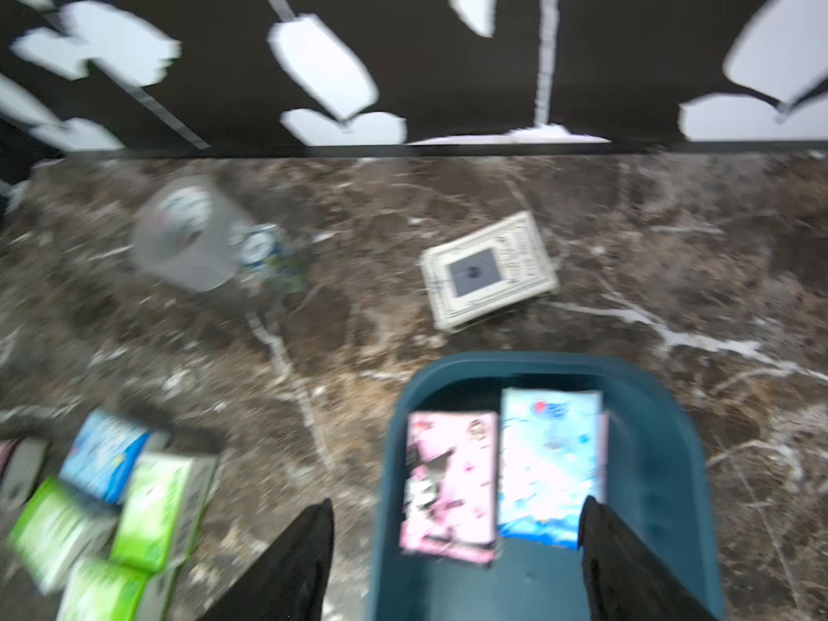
1. Which half of the photo could be discarded by mistake without losing the blue tissue pack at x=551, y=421, left or right?
left
2. If the image were flipped top to bottom before planning, on which side, left or right, would the blue tissue pack appear?
right
